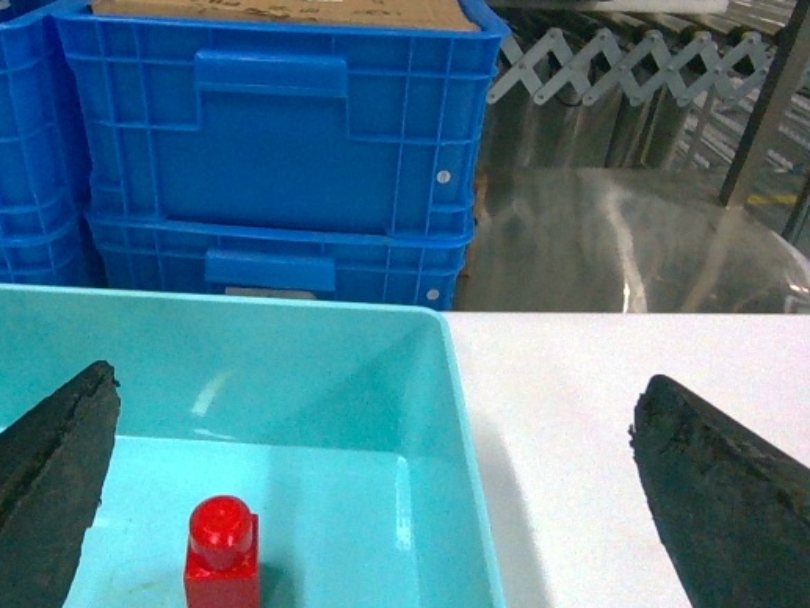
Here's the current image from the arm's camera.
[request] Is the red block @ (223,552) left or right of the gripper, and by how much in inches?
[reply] Should be 1.9 in left.
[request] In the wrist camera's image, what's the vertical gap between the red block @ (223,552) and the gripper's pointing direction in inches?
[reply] Target offset 6.4 in down.
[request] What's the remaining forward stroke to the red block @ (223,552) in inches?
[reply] Roughly 3.1 in ahead of the tips.
